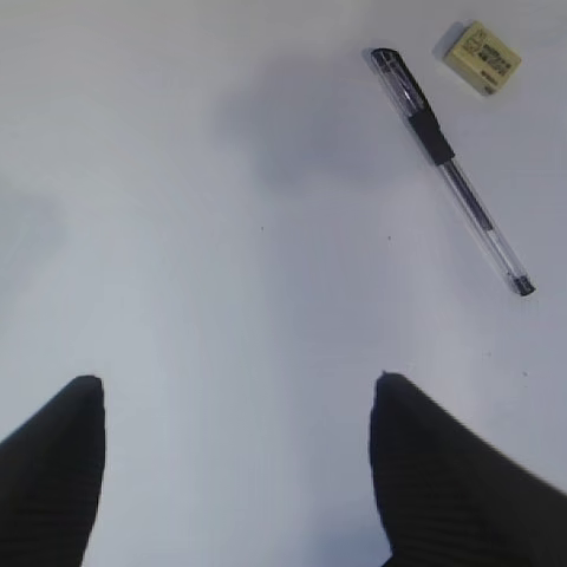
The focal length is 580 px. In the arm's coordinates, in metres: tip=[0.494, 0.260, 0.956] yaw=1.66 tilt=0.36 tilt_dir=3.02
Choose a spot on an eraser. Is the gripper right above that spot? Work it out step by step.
Eraser: at (483, 57)
Spot straight below the gripper: (205, 319)
Offset right in the picture ≈ 0.141 m
Offset up in the picture ≈ 0.136 m
Picture right, in the arm's axes = (cos(yaw), sin(yaw)) = (cos(1.66), sin(1.66)) = (-0.089, 0.996)
Picture up, in the arm's axes = (-sin(yaw), cos(yaw)) = (-0.996, -0.089)
Move = offset right · picture right + offset up · picture up = 0.141 · (-0.089, 0.996) + 0.136 · (-0.996, -0.089) = (-0.148, 0.128) m
New position = tip + move = (0.494, 0.260) + (-0.148, 0.128) = (0.346, 0.388) m
Distance to move = √((-0.148)² + 0.128²) = 0.196 m
Lined up (within 0.02 m)? 0.196 ≥ 0.02, so no
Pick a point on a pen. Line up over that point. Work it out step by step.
Pen: at (451, 171)
Spot straight below the gripper: (205, 319)
Offset right in the picture ≈ 0.130 m
Offset up in the picture ≈ 0.080 m
Picture right, in the arm's axes = (cos(yaw), sin(yaw)) = (cos(1.66), sin(1.66)) = (-0.089, 0.996)
Picture up, in the arm's axes = (-sin(yaw), cos(yaw)) = (-0.996, -0.089)
Move = offset right · picture right + offset up · picture up = 0.130 · (-0.089, 0.996) + 0.080 · (-0.996, -0.089) = (-0.091, 0.122) m
New position = tip + move = (0.494, 0.260) + (-0.091, 0.122) = (0.403, 0.382) m
Distance to move = √((-0.091)² + 0.122²) = 0.152 m
Already lined up (within 0.02 m)? 0.152 ≥ 0.02, so no
